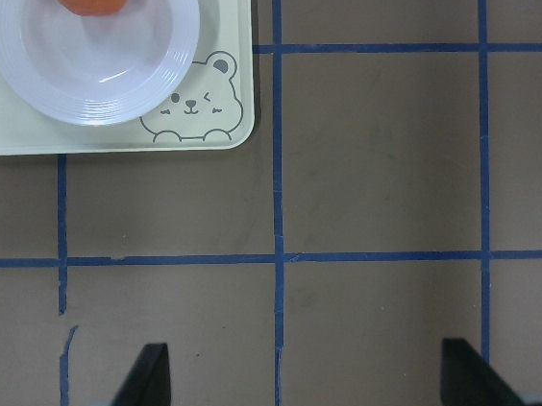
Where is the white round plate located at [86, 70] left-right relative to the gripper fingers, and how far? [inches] From here, 8.6 inches left.
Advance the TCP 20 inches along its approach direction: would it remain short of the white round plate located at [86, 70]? no
